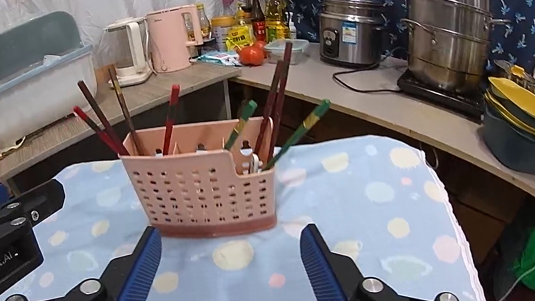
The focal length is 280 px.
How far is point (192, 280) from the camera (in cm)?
32.8
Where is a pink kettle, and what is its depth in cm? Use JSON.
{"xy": [170, 40], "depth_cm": 89.4}
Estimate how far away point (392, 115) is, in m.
0.588
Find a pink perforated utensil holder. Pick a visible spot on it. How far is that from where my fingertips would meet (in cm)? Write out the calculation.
Where the fingertips would meet: pixel (233, 239), depth ≈ 12.9 cm
Pink perforated utensil holder: pixel (200, 190), depth ≈ 34.1 cm
Forward = object depth − fingertip depth = 34.1 − 12.9 = 21.2 cm
Right of the fingertips ≈ -3.9 cm
Down from the fingertips ≈ -0.3 cm
Distance = √(forward² + right² + down²) = √(21.2² + (-3.9)² + (-0.3)²) = 21.6 cm
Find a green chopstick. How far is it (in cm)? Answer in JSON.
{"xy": [319, 111], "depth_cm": 25.9}
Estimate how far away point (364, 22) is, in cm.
77.6
